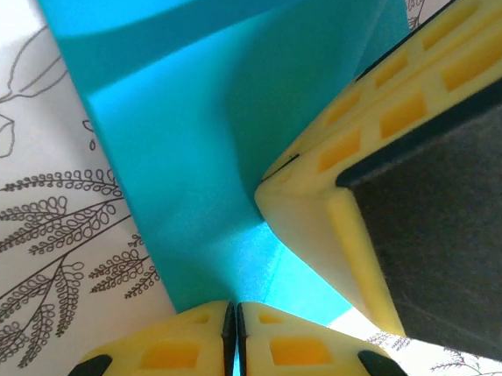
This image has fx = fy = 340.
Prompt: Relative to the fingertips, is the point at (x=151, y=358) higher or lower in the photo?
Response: Lower

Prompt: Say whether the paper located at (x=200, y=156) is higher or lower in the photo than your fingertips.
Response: Higher

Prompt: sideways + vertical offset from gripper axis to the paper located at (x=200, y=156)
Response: 0.8 cm left and 4.4 cm up

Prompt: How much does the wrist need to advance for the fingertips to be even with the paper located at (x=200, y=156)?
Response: About 0.6 cm

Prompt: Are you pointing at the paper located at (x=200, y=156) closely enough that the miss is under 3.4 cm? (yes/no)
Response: No

